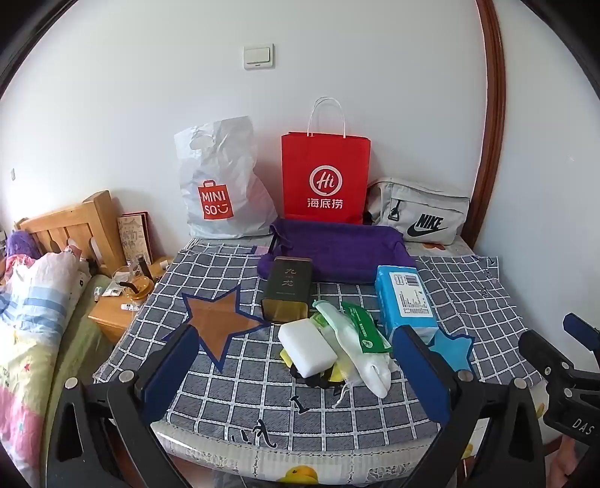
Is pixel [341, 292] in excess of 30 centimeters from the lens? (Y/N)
Y
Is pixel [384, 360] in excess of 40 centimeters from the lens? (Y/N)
N
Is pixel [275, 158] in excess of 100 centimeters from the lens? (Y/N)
N
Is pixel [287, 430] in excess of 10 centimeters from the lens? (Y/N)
Y
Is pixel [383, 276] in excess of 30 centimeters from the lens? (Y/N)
Y
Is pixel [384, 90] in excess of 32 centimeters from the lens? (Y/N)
Y
